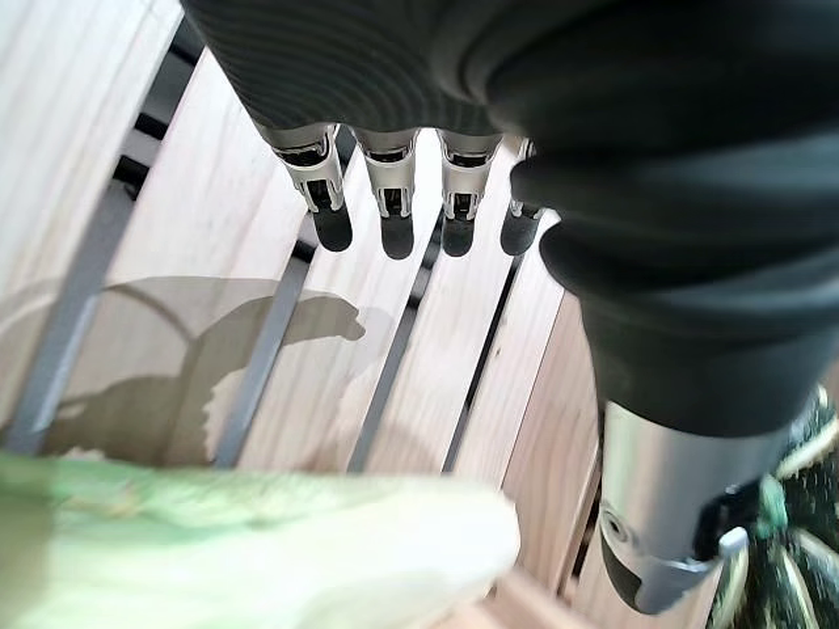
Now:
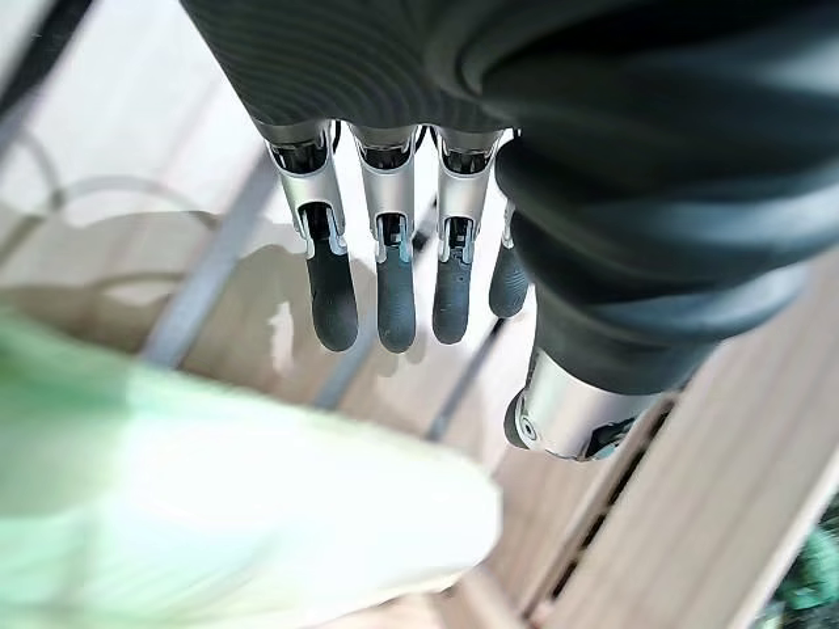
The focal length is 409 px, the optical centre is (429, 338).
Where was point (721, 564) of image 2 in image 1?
hidden
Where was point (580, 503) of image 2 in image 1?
[580, 492]
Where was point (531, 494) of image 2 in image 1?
[538, 494]
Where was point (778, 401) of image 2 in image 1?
hidden
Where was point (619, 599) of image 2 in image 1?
hidden
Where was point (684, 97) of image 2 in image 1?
on the gripper
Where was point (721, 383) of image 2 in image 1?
hidden
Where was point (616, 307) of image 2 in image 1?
on the gripper
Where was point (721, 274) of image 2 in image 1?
on the gripper
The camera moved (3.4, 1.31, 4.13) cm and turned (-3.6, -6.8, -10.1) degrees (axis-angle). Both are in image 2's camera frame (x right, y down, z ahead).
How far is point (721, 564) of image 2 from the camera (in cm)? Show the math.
In image 1: hidden, so can't triangulate
Depth by eye ≈ 20.5 cm
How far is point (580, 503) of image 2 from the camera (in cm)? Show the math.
In image 1: (580, 492)
Lens distortion: small
Corrected for the turn = (580, 492) rotated by (3.6, 6.8, 10.1) degrees = (605, 499)
Shift in x = 605 - 580 = 25 px
Pixels from centre = 605 - 429 = 176 px
Depth = (focal length · move right - pixels from centre · move ahead) / shift = (409 · 3.4 - 176 · 4.13) / 25 = (1390.6 - 726.88) / 25 = 663.72 / 25 = 26.5 cm
